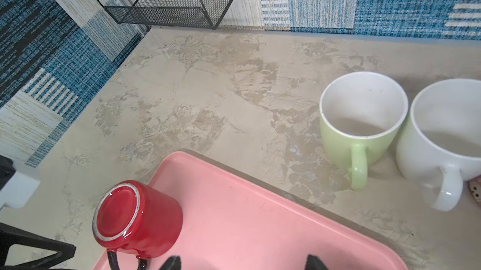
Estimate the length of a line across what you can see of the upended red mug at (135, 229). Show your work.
True size ≈ 11.0 cm
Endpoints: (102, 198), (162, 254)
Size in the image = √((162 - 102)² + (254 - 198)²) = 82 px
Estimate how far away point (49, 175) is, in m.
0.498
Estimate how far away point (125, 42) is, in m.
0.706
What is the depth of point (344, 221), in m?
0.275
